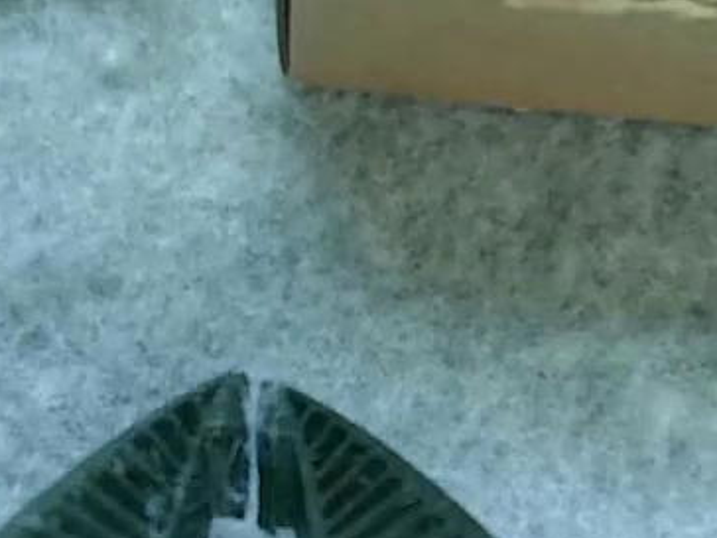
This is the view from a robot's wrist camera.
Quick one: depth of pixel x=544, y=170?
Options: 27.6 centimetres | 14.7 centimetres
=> 14.7 centimetres
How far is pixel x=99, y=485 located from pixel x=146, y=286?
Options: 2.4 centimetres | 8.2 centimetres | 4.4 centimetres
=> 4.4 centimetres
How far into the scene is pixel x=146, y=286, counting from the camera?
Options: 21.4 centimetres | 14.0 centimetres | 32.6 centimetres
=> 14.0 centimetres
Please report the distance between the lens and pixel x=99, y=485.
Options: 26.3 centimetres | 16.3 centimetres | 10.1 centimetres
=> 10.1 centimetres
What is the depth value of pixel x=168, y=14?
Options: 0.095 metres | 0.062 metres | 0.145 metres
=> 0.145 metres
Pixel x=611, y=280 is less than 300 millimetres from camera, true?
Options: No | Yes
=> Yes
